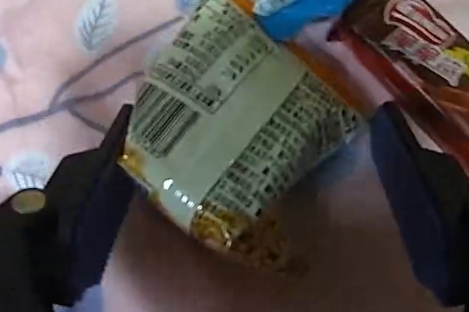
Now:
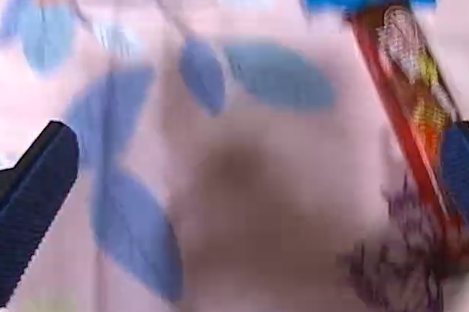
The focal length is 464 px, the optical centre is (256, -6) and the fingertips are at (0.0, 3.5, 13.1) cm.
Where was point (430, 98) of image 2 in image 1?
out of view
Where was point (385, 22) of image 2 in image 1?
[388, 25]
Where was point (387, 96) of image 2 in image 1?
[431, 121]
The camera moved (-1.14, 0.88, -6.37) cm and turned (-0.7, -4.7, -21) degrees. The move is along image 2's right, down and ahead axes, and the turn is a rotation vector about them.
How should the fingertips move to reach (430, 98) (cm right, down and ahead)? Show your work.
In image 1: out of view, so can't triangulate
Depth ≈ 17.0 cm
Right of the camera ≈ 6.9 cm
Down from the camera ≈ 4.1 cm
From the fingertips = (right, down, depth) - fingertips = (6.9, 4.1, 17.0) - (0.0, 3.5, 13.1) = (6.9, 0.6, 3.9) cm
Would closing now pinch that exact spot? no
